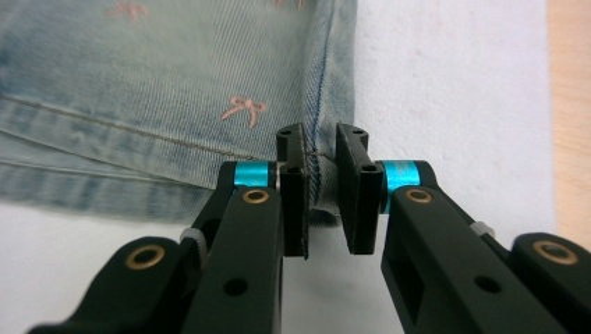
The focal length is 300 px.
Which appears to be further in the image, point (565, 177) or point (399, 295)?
point (565, 177)

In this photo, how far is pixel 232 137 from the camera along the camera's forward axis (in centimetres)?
12.7

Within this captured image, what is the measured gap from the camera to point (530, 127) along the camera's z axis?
0.140 m

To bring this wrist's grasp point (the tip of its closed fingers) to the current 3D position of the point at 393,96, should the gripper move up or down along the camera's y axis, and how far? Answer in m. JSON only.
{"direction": "up", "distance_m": 0.044}

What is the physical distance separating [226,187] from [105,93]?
0.328 feet

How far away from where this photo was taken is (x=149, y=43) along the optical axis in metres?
0.158

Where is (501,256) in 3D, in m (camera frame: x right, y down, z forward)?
(0.043, 0.018, 0.062)

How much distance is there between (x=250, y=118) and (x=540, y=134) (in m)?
0.132

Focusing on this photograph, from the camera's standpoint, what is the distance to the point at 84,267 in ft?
0.386

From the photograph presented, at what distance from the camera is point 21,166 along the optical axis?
0.126 m

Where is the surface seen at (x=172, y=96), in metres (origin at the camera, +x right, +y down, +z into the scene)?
(-0.056, -0.033, 0.139)

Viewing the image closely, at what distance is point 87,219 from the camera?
0.117m

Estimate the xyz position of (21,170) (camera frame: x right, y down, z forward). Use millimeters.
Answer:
(-114, 1, 126)

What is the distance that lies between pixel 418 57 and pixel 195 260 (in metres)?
0.159

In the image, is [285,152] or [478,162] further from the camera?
[478,162]

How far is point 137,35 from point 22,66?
5.9cm

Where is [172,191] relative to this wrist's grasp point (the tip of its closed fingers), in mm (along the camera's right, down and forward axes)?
(-57, 1, 5)

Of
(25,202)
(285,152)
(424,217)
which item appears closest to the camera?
(424,217)

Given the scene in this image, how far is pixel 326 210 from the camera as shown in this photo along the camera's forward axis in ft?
0.359

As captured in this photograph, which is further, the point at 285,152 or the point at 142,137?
the point at 142,137

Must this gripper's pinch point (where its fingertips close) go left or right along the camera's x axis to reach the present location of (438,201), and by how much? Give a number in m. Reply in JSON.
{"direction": "right", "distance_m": 0.025}

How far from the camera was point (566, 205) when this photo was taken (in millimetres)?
130

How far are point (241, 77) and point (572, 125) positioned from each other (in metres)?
0.168

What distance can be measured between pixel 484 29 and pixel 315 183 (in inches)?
5.92

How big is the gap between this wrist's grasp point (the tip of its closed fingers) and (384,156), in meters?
0.042

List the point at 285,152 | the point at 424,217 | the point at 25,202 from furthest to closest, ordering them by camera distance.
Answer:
the point at 25,202 > the point at 285,152 > the point at 424,217

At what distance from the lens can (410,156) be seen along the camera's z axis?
13.6 cm
